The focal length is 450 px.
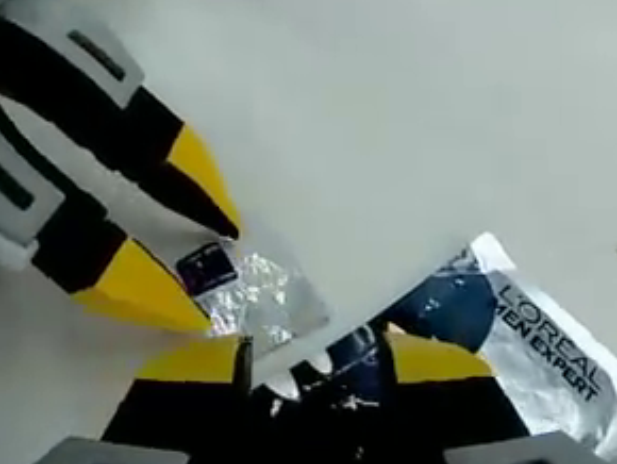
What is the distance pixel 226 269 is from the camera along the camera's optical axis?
0.19m

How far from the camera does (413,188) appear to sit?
229 millimetres

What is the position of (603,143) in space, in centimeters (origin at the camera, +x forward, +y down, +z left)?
(26.6, -5.3, -20.9)

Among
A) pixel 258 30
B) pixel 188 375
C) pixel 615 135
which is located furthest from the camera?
pixel 258 30

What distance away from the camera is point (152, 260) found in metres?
0.14

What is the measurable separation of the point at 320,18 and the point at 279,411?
1.036 ft

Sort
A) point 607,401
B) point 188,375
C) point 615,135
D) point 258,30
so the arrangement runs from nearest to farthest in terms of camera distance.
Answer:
point 188,375
point 607,401
point 615,135
point 258,30

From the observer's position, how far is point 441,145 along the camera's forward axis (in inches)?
9.96

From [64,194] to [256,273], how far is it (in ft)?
0.30

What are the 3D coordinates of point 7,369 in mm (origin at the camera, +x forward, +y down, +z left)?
(150, 63, 121)

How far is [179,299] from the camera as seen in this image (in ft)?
0.48

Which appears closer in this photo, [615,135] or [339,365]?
[339,365]

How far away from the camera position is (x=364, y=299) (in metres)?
0.19

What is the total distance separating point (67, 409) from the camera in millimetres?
145

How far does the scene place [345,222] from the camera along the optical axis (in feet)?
0.70

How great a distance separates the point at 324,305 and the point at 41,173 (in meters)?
0.12

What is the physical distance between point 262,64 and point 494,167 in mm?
171

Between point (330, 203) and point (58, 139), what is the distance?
6.52 inches

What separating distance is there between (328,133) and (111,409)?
0.18m

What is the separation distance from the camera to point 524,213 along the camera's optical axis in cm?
22.2

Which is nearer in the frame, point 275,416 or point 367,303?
point 275,416

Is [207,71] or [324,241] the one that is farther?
[207,71]

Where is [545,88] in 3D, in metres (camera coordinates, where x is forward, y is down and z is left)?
(0.306, -0.106, -0.188)
